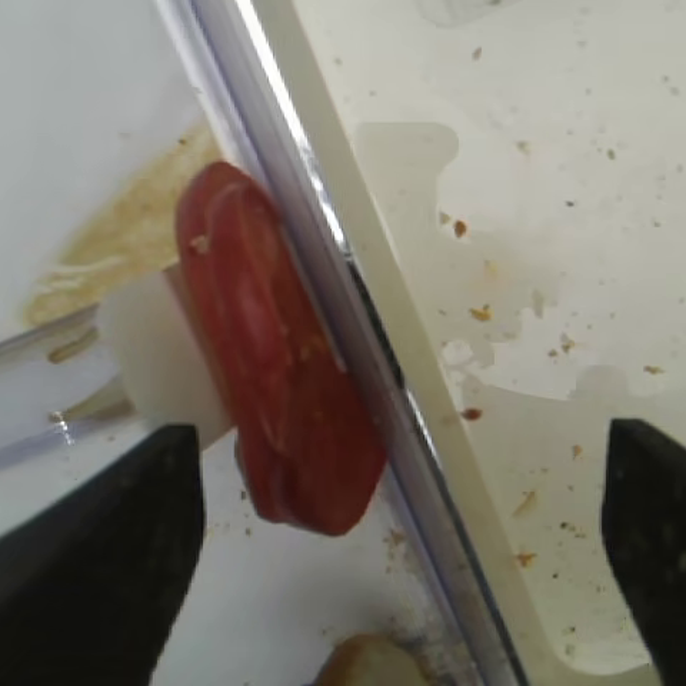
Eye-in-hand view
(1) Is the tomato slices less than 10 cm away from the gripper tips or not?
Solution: Yes.
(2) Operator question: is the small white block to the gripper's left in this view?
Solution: Yes.
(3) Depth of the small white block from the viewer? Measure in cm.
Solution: 14.7 cm.
